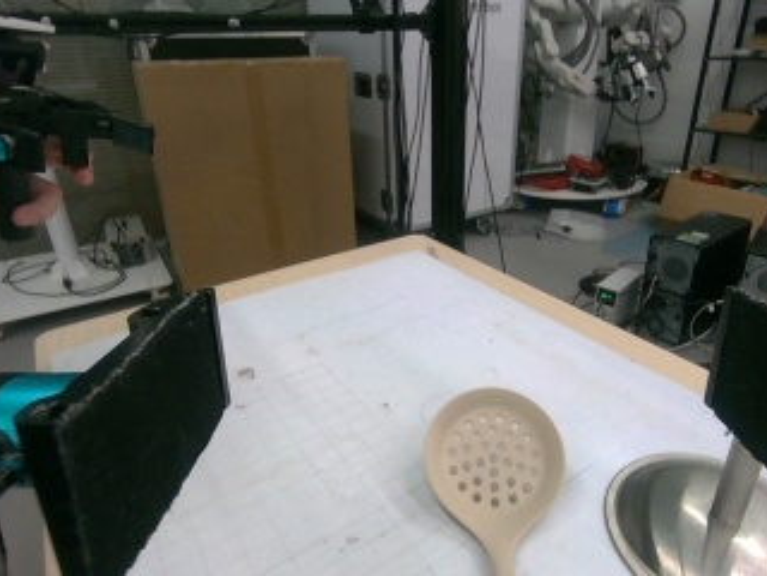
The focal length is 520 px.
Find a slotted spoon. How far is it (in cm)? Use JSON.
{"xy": [492, 450], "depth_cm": 38.8}
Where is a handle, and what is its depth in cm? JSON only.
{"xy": [15, 190], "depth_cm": 39.6}
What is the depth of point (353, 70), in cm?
231.2
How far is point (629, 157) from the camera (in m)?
2.997
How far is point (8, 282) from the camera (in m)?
2.046
